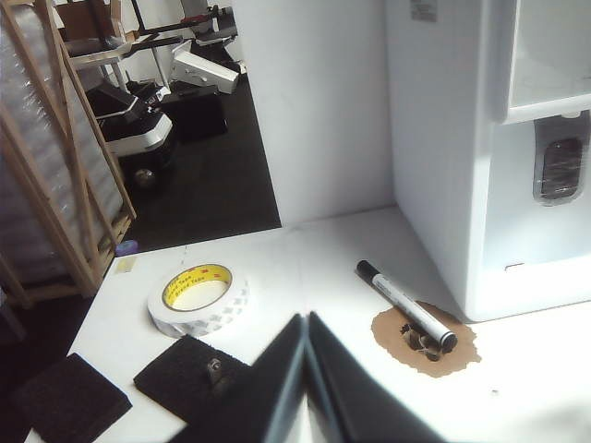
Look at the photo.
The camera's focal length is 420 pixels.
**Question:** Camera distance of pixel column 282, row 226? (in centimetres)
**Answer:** 63.9 cm, roughly.

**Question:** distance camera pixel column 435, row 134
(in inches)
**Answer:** 16.2 in.

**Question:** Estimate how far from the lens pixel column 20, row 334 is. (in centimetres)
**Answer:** Around 154.7 cm.

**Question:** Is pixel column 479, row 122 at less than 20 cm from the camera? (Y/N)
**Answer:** N

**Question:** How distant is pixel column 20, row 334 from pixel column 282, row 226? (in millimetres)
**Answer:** 1416 mm

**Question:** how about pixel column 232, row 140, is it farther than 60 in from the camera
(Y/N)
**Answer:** Y

